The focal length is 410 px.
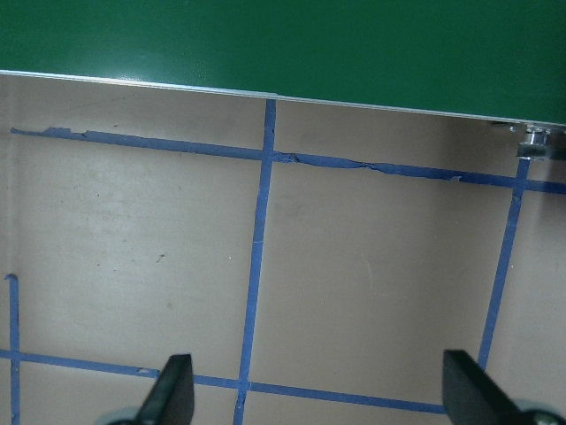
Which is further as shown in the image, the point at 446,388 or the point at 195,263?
the point at 195,263

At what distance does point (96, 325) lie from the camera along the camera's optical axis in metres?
0.426

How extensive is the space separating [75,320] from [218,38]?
0.318m

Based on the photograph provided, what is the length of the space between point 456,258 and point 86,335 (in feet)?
1.259

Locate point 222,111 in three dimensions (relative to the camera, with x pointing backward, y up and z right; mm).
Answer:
(-384, 95, -58)

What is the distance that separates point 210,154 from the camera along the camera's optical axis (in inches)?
15.41

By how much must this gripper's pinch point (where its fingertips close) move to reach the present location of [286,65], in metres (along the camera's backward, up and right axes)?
(-0.148, 0.168, -0.011)

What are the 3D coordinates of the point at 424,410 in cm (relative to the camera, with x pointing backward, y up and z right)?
(-42.5, -20.5, 14.4)

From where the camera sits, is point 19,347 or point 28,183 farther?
point 19,347

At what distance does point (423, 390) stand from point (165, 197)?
0.326m

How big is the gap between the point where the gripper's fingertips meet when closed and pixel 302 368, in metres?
0.283

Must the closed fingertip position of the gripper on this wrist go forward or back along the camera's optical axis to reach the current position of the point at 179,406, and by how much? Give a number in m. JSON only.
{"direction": "back", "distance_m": 0.032}

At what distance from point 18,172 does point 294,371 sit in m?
0.341

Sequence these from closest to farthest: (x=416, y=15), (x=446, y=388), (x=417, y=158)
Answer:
(x=446, y=388) < (x=416, y=15) < (x=417, y=158)

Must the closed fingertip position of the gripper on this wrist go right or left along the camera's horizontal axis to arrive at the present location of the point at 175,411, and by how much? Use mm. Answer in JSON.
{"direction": "left", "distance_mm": 44}

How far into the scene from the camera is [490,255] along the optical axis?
1.297 feet

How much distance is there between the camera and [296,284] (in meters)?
0.409

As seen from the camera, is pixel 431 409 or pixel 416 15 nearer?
pixel 416 15

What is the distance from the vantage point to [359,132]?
1.251 ft

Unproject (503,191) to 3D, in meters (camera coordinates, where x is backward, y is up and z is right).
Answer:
(-0.385, 0.020, 0.205)

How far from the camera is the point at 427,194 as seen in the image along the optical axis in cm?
38.8

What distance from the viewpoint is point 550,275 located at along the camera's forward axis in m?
0.396

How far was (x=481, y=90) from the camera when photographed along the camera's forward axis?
0.996 feet

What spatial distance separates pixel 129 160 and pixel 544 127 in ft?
1.168

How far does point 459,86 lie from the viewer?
0.304 meters

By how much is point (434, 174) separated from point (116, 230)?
31.3 centimetres

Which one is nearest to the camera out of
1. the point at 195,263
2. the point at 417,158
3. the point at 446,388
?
the point at 446,388
